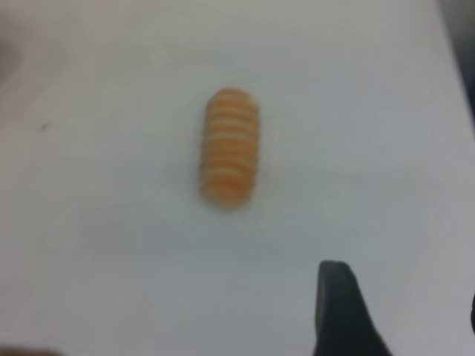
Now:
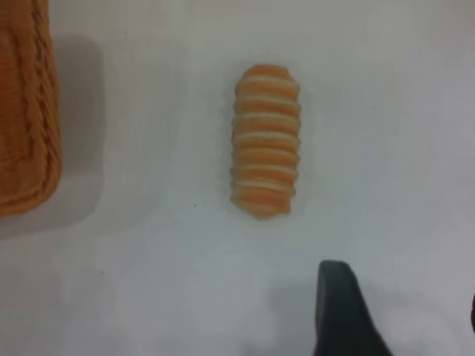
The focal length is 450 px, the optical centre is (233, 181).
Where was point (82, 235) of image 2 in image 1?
[59, 220]
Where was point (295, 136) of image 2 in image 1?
[255, 140]
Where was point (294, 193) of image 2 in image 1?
[255, 185]
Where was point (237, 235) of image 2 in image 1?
[203, 225]
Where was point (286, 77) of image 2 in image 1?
[250, 99]
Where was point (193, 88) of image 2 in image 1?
[172, 110]
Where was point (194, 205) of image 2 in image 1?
[166, 199]
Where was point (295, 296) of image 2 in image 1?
[254, 278]
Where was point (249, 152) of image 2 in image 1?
[216, 148]
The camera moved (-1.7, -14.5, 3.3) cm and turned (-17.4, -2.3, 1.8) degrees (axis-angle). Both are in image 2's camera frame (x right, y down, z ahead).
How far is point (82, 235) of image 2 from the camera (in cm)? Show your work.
Same point in image 1: (59, 220)
Lens distortion: small
Corrected for the turn = (59, 220) rotated by (17.4, 2.3, -1.8) degrees = (76, 87)
Shift in y = 87 - 235 = -148 px
Pixels from centre = 87 - 181 = -94 px
Depth = (focal length * move down - pixels from centre * move ahead) / shift = (450 * (-14.5) - (-94) * 3.3) / (-148) = (-6525 - (-310.2)) / (-148) = -6214.8 / (-148) = 42.0 cm
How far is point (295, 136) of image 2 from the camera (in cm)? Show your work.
Same point in image 1: (255, 140)
Lens distortion: small
Corrected for the turn = (255, 140) rotated by (17.4, 2.3, -1.8) degrees = (272, -8)
Shift in y = -8 - 136 = -144 px
Pixels from centre = -8 - 181 = -189 px
Depth = (focal length * move down - pixels from centre * move ahead) / shift = (450 * (-14.5) - (-189) * 3.3) / (-144) = (-6525 - (-623.7)) / (-144) = -5901.3 / (-144) = 41.0 cm
